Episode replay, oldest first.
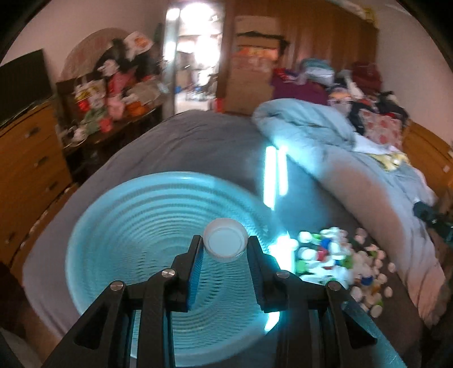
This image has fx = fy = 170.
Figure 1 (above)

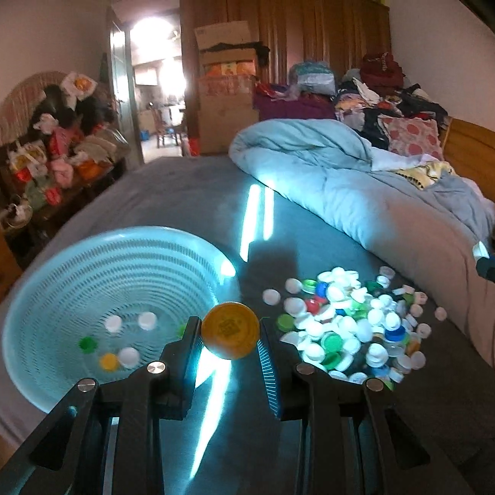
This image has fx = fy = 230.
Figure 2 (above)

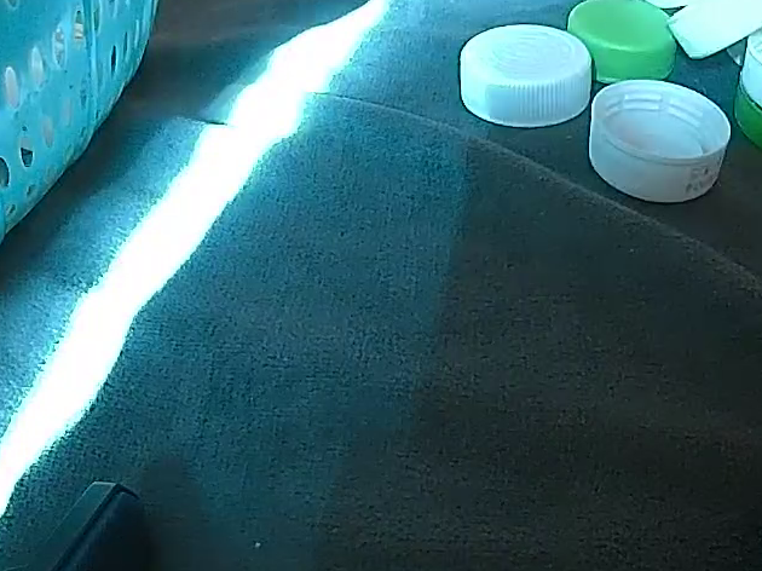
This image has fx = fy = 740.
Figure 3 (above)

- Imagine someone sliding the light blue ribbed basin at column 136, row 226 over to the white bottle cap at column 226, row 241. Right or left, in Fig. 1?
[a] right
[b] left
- [a] right
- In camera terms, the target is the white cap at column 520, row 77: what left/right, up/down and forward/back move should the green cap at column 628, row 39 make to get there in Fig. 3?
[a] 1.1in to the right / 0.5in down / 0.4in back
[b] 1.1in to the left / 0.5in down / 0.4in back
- [b] 1.1in to the left / 0.5in down / 0.4in back
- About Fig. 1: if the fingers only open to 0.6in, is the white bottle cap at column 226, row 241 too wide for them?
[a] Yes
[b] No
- [a] Yes
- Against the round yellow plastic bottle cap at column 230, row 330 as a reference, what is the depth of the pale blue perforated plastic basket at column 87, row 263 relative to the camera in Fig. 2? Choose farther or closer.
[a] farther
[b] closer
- [a] farther
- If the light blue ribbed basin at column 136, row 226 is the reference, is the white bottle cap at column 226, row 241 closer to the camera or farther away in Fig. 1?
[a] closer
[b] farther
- [a] closer
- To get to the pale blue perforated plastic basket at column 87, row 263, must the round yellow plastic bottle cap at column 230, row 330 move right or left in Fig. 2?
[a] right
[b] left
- [b] left
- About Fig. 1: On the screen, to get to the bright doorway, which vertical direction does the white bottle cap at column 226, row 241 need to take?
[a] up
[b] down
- [a] up
